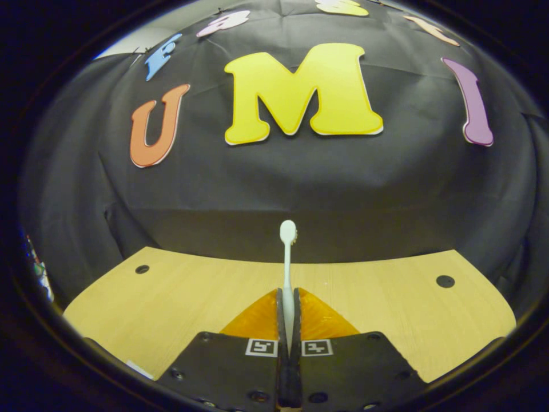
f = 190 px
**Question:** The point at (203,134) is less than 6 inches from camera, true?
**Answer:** No

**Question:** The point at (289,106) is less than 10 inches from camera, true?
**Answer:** No

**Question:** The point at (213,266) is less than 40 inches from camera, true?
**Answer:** Yes

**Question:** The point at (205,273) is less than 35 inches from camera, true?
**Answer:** Yes

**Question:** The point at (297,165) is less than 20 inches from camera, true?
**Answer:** Yes

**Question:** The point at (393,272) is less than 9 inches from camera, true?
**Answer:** No

